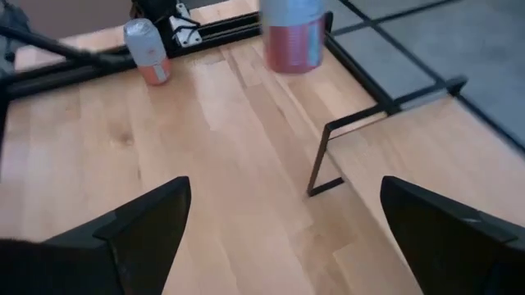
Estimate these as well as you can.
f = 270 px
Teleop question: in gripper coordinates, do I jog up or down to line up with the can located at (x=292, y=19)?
up
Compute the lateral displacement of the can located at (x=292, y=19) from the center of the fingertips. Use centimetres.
right by 1.7 centimetres
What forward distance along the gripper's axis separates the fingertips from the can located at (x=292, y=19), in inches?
7.2 inches
